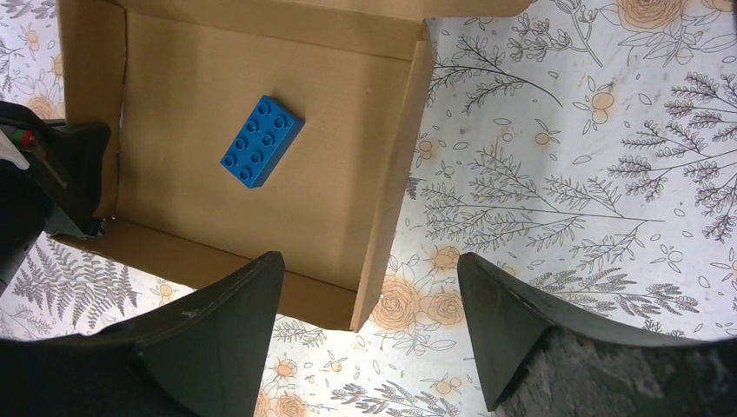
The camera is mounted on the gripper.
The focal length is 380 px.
Q1. Say how far the tool tip is from the small blue brick at (272, 126).
A1. 16.9 cm from the fingertips.

Q2. The box at (177, 61) on the left side of the tool? Write 1 for yes and 0 for no.
A2. 1

Q3. What depth does the camera see the box at (177, 61) at?
A3. I'd say 30.5 cm.

